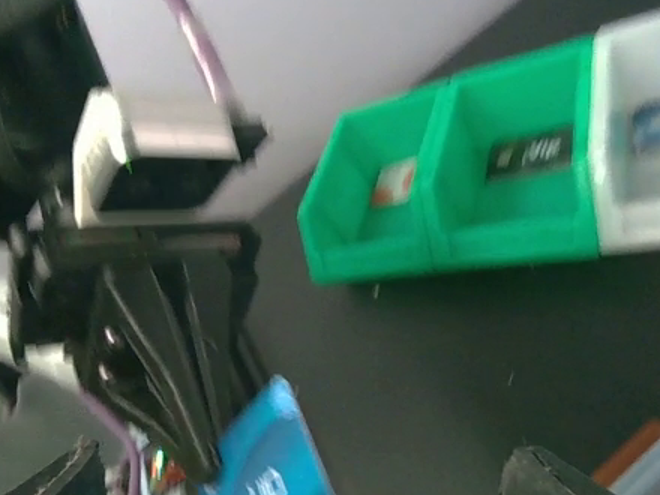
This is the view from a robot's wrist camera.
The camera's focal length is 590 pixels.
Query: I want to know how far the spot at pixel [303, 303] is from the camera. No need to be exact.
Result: 574 millimeters
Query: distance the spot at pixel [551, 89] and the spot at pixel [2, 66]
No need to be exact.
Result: 438 millimeters
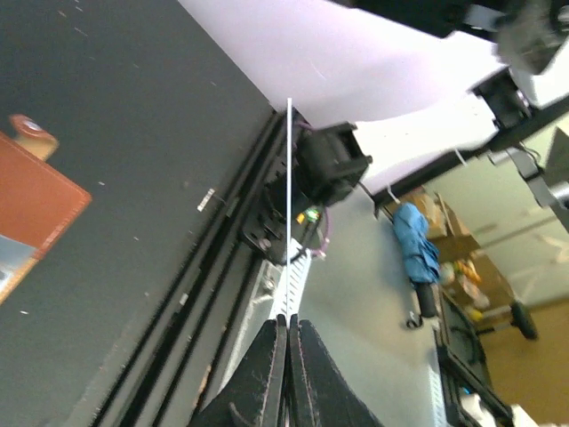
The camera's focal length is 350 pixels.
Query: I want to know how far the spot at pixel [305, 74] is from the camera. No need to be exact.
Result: 691 millimeters
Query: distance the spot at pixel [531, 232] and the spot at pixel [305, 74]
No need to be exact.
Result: 3231 millimeters
